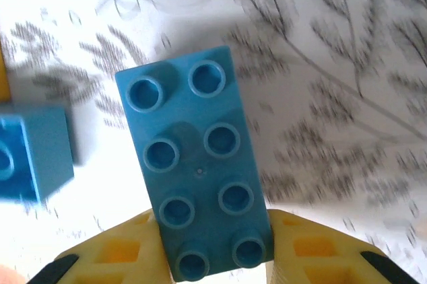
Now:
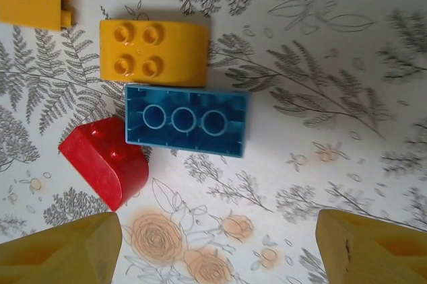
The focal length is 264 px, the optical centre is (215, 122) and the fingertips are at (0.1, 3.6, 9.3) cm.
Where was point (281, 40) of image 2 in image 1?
[93, 27]
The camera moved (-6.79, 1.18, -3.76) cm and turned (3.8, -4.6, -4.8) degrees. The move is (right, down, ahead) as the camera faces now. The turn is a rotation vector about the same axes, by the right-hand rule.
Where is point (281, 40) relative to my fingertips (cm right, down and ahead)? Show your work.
Match in image 1: (93, 27)
Lens distortion: small
Without the rotation = (93, 27) rotated by (-3.8, 4.6, 4.8) degrees = (127, 41)
Disparity in x = 127 − 281 = -154 px
Pixels from centre = 127 − 215 = -88 px
Depth = (focal length × move right − pixels from centre × move ahead) ÷ disparity = (264 × (-6.79) − (-88) × (-3.76)) ÷ (-154) = (-1792.56 − 330.88) ÷ (-154) = -2123.44 ÷ (-154) = 13.8 cm
Right of the camera = (x − centre x) × depth ÷ focal length = (281 − 215) × 13.8 ÷ 264 = 3.5 cm
Down from the camera = (y − centre y) × depth ÷ focal length = (40 − 122) × 13.8 ÷ 264 = -4.3 cm
From the fingertips = (right, down, depth) − fingertips = (3.5, -4.3, 13.8) − (0.1, 3.6, 9.3) = (3.4, -7.9, 4.5) cm
Between the fingers? no
